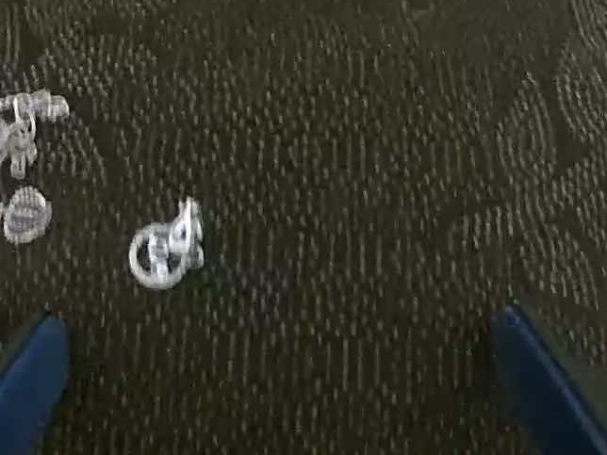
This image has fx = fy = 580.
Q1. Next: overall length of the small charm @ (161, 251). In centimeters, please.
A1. 1.9

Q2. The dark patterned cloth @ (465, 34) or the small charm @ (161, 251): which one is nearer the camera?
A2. small charm

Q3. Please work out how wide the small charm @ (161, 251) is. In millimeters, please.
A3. 13

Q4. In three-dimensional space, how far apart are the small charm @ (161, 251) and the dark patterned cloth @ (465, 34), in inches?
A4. 3.8

